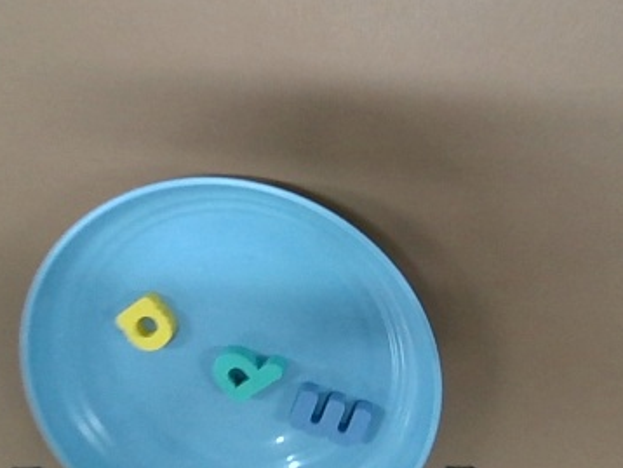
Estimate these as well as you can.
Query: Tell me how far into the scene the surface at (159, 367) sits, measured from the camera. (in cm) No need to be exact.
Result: 33 cm
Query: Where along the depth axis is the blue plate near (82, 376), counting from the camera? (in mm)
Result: 334 mm
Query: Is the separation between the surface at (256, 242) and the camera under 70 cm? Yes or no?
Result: yes
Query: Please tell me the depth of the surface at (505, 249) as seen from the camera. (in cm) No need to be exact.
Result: 30 cm
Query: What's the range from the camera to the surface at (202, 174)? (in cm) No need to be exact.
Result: 31 cm
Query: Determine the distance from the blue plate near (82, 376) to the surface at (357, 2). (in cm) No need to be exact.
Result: 22 cm
